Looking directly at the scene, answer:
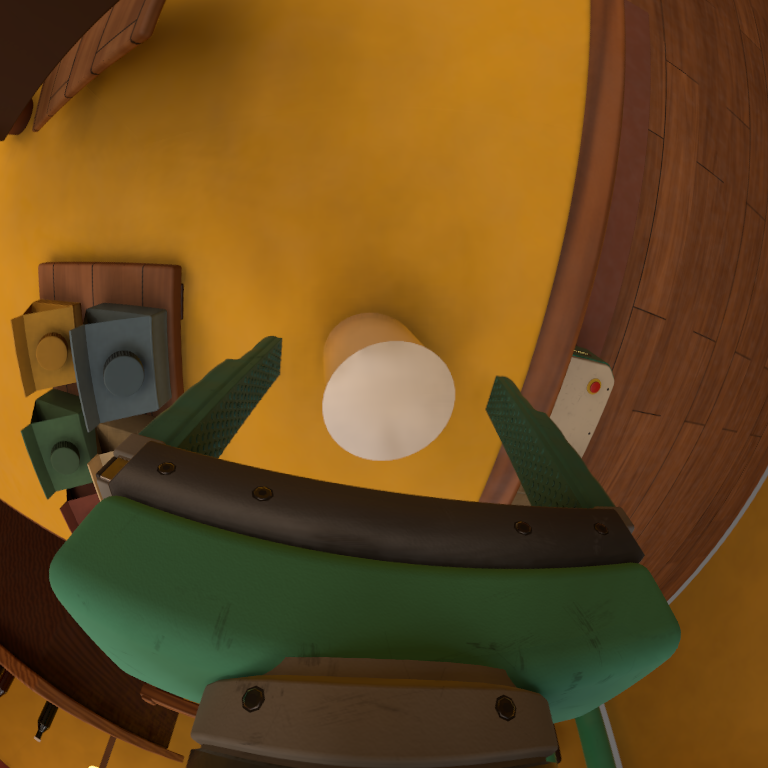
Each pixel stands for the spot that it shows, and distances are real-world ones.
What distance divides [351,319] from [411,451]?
9.8 cm

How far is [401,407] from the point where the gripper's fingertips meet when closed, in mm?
23

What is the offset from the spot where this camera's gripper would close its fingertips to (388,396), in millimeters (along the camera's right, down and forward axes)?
(0, 12, -14)

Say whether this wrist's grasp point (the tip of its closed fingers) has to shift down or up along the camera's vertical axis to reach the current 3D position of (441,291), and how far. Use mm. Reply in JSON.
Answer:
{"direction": "up", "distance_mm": 59}

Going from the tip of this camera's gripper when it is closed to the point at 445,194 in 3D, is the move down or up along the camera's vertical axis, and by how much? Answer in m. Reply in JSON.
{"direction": "up", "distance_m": 0.122}

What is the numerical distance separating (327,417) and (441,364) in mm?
69

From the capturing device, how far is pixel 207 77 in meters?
0.170

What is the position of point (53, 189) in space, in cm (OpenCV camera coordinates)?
(-31.5, -18.5, 19.3)

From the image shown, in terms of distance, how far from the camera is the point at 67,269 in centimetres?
21.1

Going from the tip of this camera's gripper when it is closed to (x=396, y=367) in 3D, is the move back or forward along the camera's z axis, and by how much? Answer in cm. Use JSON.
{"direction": "back", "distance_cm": 2.1}

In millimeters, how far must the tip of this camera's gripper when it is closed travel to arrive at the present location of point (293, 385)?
96

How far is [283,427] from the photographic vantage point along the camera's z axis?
0.937ft

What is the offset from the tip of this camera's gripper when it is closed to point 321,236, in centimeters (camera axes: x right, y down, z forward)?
(-4.5, -9.5, 1.7)

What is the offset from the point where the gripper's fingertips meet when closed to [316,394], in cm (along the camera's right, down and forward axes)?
(-5.5, 1.4, 6.5)

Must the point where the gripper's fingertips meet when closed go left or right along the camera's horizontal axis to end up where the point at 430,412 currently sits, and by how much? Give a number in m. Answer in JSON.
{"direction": "right", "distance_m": 0.025}

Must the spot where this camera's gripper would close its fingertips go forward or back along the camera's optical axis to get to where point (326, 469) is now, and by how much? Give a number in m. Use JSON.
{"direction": "forward", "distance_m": 0.094}

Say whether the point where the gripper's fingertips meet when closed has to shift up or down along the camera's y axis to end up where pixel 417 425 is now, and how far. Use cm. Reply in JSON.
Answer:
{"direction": "down", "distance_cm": 3.0}

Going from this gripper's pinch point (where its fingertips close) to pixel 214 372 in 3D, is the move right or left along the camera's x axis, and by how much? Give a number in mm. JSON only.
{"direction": "left", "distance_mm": 75}

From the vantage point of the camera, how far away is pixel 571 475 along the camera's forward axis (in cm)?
11.5

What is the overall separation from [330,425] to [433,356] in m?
0.068
